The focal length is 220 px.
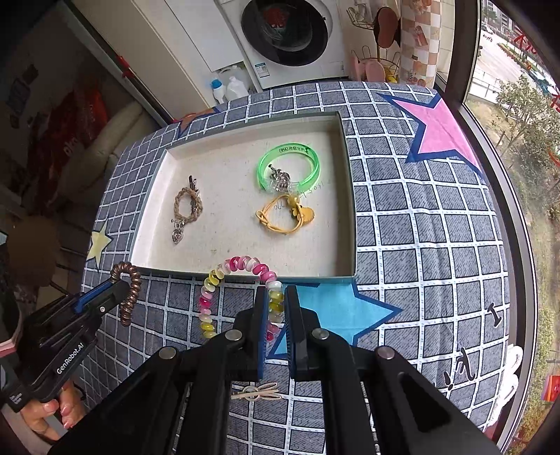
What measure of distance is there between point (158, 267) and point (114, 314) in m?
0.14

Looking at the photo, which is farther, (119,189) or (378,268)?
(119,189)

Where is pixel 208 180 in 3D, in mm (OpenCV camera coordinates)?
(-95, -85, 294)

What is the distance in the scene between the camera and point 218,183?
0.933 feet

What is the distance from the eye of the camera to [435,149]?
0.691ft

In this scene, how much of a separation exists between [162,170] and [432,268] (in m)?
0.40

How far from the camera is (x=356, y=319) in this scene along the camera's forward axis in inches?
7.24

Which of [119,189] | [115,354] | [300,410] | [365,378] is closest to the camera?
[365,378]

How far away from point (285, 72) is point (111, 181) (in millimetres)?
1171

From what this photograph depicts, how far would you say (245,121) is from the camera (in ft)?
1.06

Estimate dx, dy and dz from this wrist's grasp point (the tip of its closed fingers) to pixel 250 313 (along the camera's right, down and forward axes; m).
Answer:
(-0.012, -0.002, -0.034)

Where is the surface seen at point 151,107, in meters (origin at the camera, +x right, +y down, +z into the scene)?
(-0.732, -0.781, 0.955)

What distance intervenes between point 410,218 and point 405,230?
0.051ft

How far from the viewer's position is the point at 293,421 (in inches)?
6.37

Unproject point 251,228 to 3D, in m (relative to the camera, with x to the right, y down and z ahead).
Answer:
(-0.026, -0.012, 0.245)

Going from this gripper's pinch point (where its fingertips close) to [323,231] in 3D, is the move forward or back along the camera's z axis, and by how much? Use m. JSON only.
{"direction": "forward", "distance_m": 0.090}

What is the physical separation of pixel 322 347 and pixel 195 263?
220 millimetres

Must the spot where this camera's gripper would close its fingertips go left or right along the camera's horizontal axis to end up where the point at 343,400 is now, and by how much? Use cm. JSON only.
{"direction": "right", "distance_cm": 1.7}

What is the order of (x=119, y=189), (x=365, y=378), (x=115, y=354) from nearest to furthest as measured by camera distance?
1. (x=365, y=378)
2. (x=115, y=354)
3. (x=119, y=189)

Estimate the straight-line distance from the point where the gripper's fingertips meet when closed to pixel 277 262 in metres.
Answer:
0.10

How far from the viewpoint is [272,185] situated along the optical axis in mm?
243

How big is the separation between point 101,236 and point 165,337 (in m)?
0.30

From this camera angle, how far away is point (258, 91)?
4.001 feet

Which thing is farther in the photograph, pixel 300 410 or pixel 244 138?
pixel 244 138

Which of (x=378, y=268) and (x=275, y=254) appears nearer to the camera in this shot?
(x=378, y=268)

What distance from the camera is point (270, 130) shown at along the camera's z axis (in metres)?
0.28

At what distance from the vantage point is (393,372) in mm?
49
